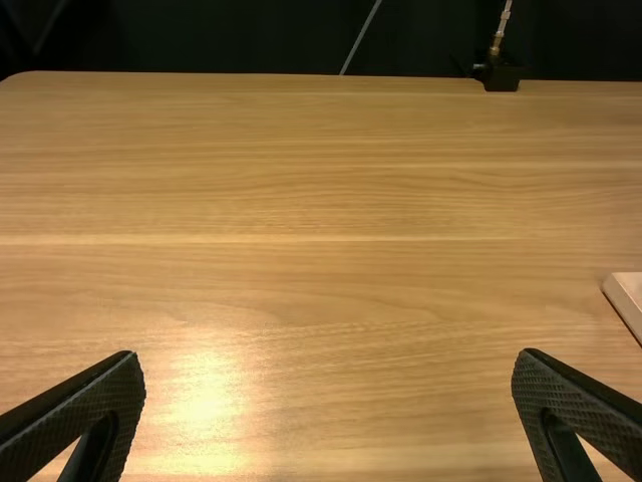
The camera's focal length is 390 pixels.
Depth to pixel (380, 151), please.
42 centimetres
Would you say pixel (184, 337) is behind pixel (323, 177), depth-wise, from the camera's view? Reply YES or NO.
NO
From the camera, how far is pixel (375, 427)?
21 centimetres
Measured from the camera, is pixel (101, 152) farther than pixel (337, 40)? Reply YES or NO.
NO
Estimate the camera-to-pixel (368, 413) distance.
21 centimetres
